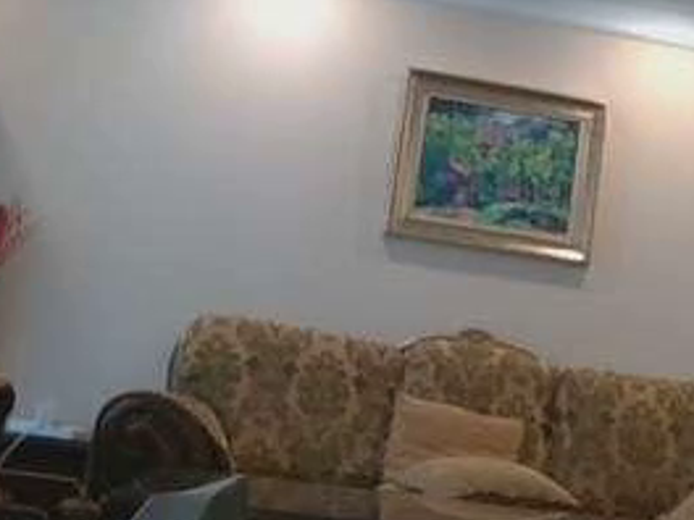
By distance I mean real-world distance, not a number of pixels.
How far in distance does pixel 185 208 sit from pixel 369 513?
2357mm

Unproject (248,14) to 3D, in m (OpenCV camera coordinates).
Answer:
(-0.375, -0.957, 4.079)

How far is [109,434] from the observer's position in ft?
9.49

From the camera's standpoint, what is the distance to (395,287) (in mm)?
3944

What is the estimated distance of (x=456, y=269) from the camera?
3971 mm

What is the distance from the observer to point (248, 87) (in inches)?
158.79

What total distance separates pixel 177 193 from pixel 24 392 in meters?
0.90

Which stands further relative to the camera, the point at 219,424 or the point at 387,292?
the point at 387,292

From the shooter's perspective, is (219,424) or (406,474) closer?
(406,474)

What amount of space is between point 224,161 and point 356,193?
511 mm

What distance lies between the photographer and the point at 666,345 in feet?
13.02

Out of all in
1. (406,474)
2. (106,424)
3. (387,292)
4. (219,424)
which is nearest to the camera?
(106,424)

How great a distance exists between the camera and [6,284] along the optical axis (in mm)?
3846

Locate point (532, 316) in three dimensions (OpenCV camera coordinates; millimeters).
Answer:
(719, 218, 3957)

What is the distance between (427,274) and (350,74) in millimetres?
838

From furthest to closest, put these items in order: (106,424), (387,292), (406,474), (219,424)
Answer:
1. (387,292)
2. (219,424)
3. (406,474)
4. (106,424)

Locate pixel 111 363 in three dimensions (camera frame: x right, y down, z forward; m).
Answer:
(-0.841, 0.376, 3.824)

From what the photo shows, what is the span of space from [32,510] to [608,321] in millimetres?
2200

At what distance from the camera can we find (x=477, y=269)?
3.98 metres

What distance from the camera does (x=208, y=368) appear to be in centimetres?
354.3

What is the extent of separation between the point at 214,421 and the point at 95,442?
448mm

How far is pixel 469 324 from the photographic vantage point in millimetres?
3936
